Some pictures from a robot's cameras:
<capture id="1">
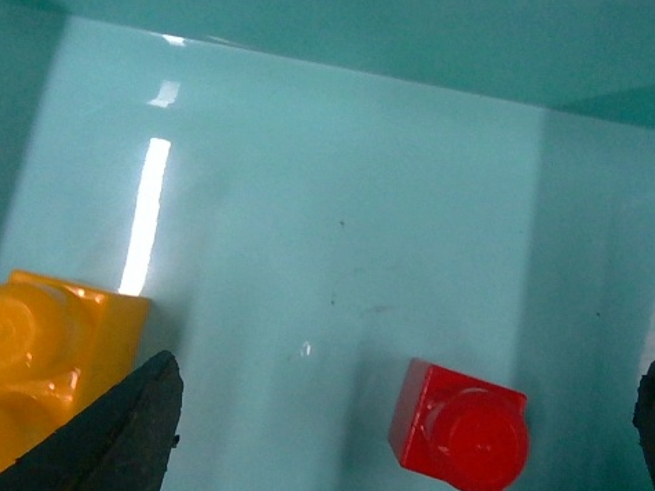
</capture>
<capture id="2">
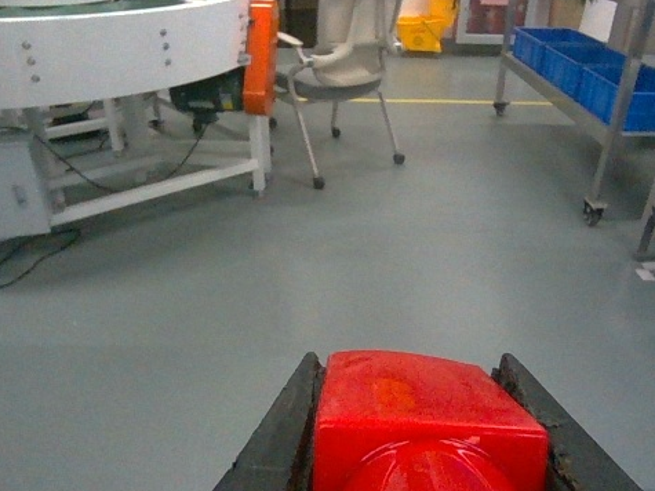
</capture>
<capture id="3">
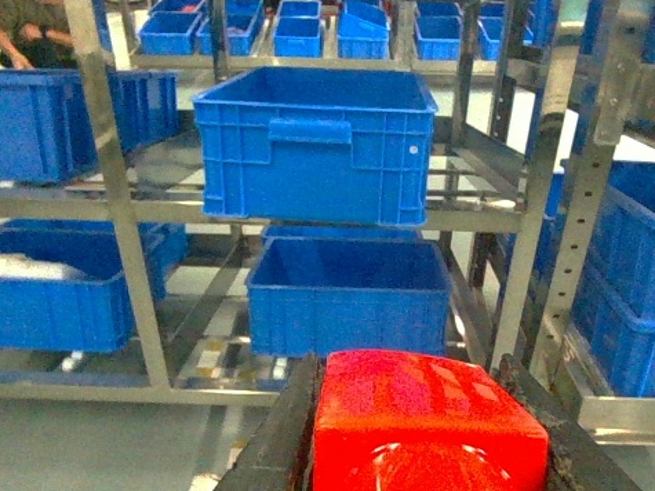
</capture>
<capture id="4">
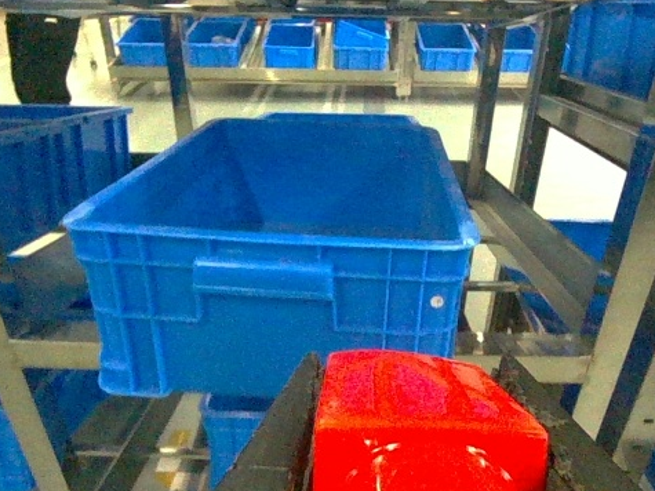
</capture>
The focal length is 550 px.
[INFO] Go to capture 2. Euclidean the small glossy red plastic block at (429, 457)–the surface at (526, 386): 2.4 cm
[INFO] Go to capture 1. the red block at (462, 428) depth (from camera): 14.1 cm
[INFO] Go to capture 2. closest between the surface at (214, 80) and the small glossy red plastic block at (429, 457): the small glossy red plastic block at (429, 457)
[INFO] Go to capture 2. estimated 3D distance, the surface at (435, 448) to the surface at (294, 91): 254.3 cm
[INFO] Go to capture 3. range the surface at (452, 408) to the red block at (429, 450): 0.8 cm
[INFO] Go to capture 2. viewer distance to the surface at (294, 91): 250.7 cm
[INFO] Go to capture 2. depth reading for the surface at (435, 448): 7.2 cm
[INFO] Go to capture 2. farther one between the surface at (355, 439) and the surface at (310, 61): the surface at (310, 61)
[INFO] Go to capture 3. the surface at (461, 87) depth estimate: 143.0 cm
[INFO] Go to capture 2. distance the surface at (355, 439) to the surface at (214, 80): 219.1 cm
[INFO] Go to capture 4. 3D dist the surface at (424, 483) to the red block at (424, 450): 0.5 cm
